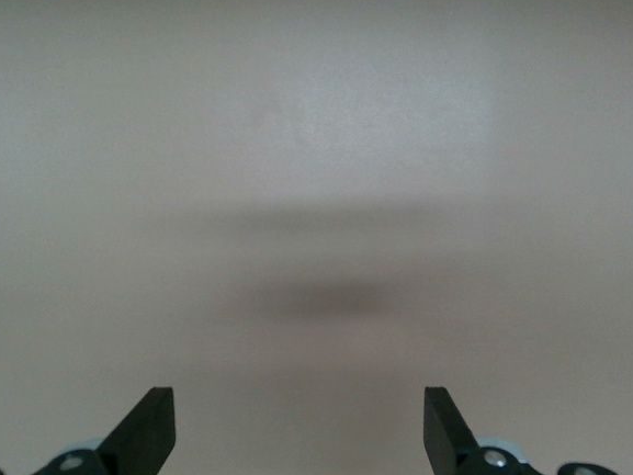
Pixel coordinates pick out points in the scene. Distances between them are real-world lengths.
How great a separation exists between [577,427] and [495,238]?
0.247 meters

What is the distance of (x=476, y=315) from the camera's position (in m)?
0.485

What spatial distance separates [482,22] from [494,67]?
0.045m

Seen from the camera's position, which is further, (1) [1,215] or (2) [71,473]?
(1) [1,215]

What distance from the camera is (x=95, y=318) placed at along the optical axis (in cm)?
49.2

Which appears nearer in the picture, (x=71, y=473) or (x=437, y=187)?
(x=71, y=473)

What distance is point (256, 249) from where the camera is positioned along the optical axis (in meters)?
0.467

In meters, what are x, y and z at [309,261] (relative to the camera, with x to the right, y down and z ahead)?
(-0.007, 0.026, 0.466)

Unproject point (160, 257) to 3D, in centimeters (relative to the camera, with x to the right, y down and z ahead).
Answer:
(-17.2, 2.2, 47.3)

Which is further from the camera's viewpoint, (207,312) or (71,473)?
(207,312)

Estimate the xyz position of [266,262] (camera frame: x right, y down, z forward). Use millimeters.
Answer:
(-55, 28, 470)

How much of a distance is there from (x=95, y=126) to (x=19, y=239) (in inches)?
6.27

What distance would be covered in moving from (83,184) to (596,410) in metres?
0.624

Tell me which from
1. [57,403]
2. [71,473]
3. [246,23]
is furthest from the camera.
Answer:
[57,403]

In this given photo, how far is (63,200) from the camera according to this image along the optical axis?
465mm

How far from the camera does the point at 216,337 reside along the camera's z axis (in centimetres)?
48.8

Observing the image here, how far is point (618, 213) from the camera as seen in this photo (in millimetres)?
433

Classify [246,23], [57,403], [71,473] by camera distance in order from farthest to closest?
[57,403] > [246,23] > [71,473]

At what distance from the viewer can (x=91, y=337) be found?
493 millimetres

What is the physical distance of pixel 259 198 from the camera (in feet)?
1.493

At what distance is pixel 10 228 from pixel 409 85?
459 millimetres

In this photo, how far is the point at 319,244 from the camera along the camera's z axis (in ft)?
1.516

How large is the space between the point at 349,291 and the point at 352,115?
18.8cm
